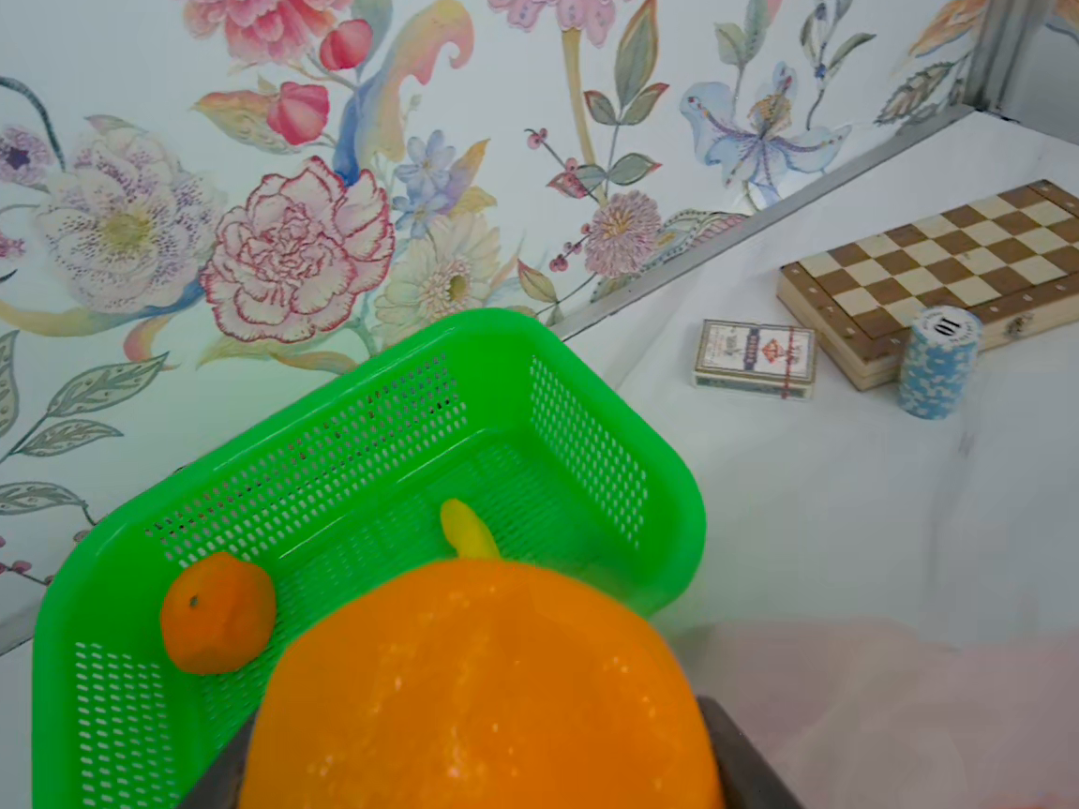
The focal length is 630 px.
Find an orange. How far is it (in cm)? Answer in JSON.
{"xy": [482, 795], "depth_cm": 6.6}
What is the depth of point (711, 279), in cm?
59.9
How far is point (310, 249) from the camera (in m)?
0.494
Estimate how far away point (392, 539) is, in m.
0.486
